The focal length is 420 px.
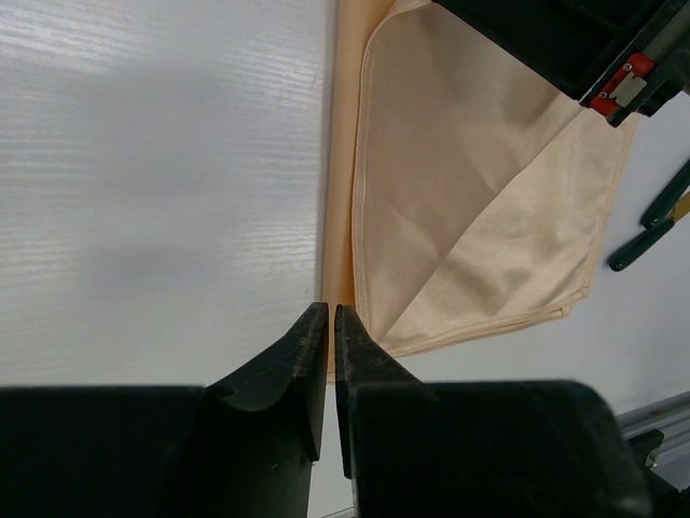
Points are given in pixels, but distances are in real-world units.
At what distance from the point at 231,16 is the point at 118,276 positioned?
0.413 ft

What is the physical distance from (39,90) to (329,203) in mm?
132

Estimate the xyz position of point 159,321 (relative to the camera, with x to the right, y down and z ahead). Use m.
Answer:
(-0.094, 0.028, 0.210)

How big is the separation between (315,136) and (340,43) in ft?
0.15

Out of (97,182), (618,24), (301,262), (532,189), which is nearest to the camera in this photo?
(618,24)

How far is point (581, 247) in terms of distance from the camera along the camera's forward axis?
33.9 cm

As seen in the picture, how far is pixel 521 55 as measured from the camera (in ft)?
0.54

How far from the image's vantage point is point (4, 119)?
15.7 cm

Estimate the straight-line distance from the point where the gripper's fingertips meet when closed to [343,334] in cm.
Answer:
4.0

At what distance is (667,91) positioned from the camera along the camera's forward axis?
13.3 centimetres

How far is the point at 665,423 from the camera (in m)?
0.56

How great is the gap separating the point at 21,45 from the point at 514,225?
28.1 cm

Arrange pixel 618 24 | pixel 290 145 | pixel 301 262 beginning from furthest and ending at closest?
pixel 301 262
pixel 290 145
pixel 618 24

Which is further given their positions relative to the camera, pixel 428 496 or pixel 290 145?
pixel 290 145

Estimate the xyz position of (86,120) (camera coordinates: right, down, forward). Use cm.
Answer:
(-10.5, -5.8, 16.8)

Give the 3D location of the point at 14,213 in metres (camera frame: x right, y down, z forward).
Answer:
(-0.134, -0.021, 0.168)

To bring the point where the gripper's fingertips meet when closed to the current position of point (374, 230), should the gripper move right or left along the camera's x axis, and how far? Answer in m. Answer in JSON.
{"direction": "right", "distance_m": 0.021}

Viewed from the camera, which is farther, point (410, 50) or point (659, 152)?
point (659, 152)

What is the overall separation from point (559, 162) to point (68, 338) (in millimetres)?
314

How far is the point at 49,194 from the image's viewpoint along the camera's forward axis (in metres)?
0.17

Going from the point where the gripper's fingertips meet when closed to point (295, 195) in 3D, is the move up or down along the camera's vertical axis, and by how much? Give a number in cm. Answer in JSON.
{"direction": "up", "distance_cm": 5.2}

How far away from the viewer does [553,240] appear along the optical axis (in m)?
0.32

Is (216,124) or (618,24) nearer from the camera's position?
(618,24)

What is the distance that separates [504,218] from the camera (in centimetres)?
28.8

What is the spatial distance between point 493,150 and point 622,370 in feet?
1.11

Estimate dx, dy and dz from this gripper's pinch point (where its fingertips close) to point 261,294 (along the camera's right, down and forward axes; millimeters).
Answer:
(-41, 0, 81)

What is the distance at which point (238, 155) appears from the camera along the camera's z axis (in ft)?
0.66
